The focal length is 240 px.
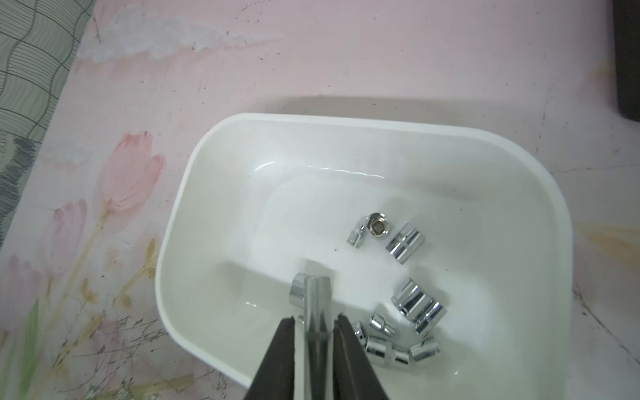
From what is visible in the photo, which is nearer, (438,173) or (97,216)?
(438,173)

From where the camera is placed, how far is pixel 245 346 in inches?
6.99

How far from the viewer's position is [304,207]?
230 mm

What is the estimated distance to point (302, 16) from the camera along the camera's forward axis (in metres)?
0.282

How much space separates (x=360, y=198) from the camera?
0.706ft

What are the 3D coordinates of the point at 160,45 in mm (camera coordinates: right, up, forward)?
(-247, 223, 359)

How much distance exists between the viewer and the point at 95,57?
0.412m

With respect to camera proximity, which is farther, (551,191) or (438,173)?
(438,173)

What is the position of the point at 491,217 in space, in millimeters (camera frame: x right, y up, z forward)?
(118, -11, 173)

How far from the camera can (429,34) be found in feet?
0.748

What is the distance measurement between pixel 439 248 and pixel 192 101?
325mm

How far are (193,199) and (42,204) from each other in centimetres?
37.0

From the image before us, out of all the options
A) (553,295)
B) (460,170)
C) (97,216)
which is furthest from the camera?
(97,216)

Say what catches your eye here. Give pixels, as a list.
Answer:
- long chrome socket (314,302)

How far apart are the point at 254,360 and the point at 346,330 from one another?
11.1 centimetres

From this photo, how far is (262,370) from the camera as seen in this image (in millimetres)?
69

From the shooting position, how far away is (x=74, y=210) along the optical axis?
1.114ft

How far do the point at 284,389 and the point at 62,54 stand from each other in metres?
0.690
